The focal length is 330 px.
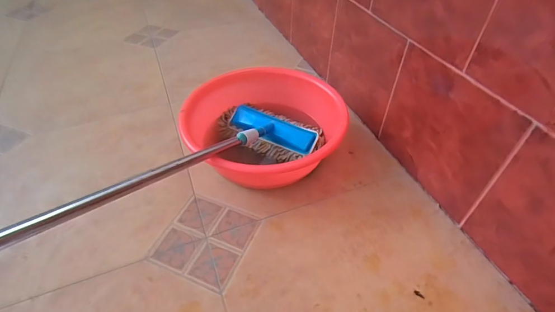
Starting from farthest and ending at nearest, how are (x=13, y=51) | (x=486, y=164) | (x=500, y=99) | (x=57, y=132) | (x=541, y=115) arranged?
(x=13, y=51)
(x=57, y=132)
(x=486, y=164)
(x=500, y=99)
(x=541, y=115)

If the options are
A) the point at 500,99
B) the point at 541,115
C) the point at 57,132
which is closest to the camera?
the point at 541,115

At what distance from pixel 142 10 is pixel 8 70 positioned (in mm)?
566

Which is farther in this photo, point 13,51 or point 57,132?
point 13,51

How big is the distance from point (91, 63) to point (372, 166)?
106.8 centimetres

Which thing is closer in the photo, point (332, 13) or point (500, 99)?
point (500, 99)

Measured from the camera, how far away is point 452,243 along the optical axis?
656mm

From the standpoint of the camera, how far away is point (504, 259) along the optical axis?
60.0 centimetres

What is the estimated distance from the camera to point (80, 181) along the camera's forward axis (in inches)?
30.48

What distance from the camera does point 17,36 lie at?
1292mm

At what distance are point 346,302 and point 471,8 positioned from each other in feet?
1.789

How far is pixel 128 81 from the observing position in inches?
42.92

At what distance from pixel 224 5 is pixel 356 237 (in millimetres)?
1233

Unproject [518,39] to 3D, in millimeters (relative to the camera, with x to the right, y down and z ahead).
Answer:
(357, -173, 482)

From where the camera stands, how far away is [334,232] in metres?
0.672

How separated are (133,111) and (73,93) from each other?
28.6 centimetres

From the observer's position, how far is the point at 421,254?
64.2 centimetres

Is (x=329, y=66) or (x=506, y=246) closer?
(x=506, y=246)

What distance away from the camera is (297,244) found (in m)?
0.653

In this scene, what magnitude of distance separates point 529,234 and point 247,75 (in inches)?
26.98

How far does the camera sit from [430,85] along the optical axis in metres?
0.658

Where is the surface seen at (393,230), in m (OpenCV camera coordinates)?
(0.243, 0.155, 0.680)

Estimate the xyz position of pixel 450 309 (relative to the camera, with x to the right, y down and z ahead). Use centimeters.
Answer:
(30.1, 26.7, 56.5)
